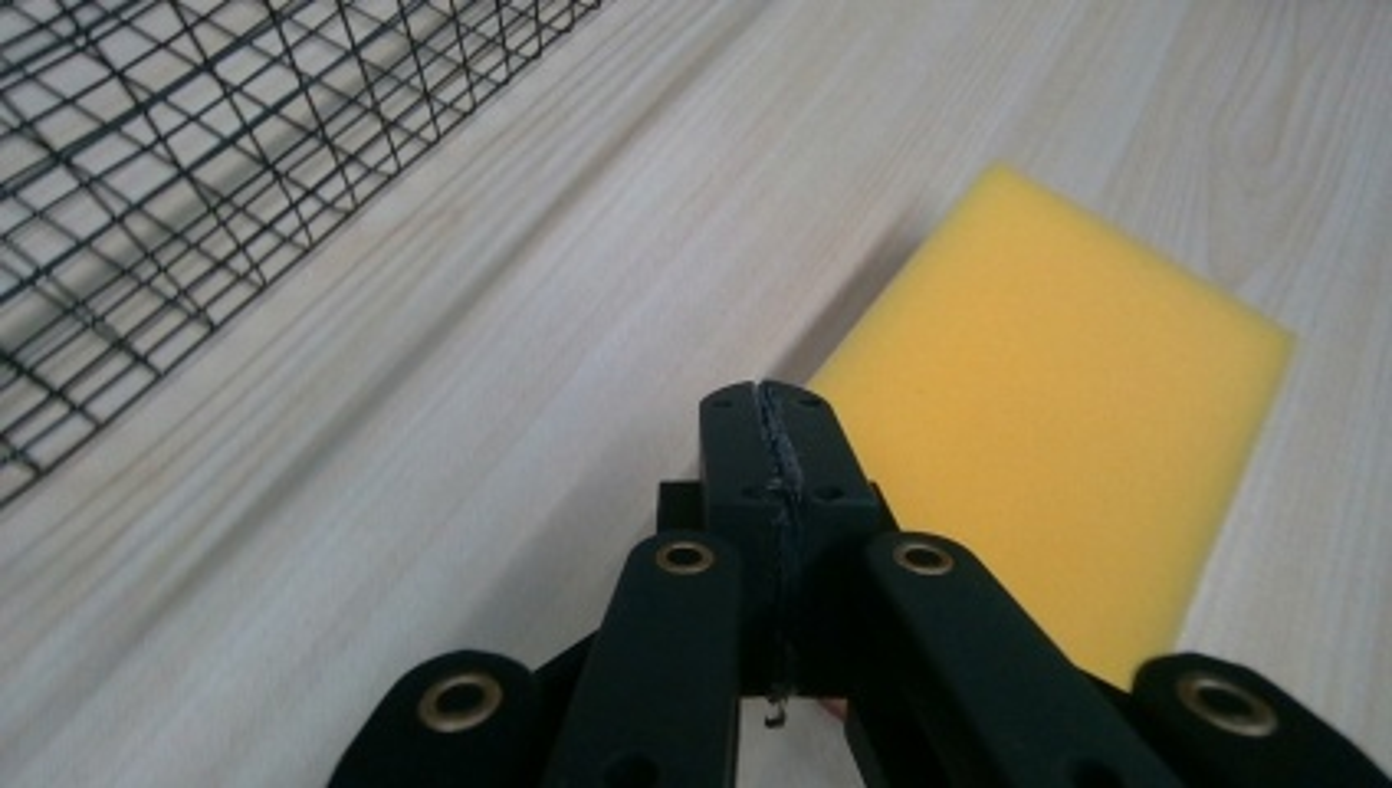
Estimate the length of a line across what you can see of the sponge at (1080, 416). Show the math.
True span ≈ 7.5 cm
Edge pixels: (901, 275), (1220, 527)
Apparent span = √((1220 − 901)² + (527 − 275)²) = 407 px
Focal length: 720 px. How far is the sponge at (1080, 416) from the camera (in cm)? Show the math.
Distance = focal length × true span ÷ apparent span = 720 × 7.5 ÷ 407 = 13.3 cm
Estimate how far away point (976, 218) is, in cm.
15.4
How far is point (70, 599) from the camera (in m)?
0.125
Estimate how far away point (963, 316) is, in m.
0.142
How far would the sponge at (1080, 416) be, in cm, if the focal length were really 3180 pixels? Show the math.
Distance = focal length × true span ÷ apparent span = 3180 × 7.5 ÷ 407 = 58.6 cm
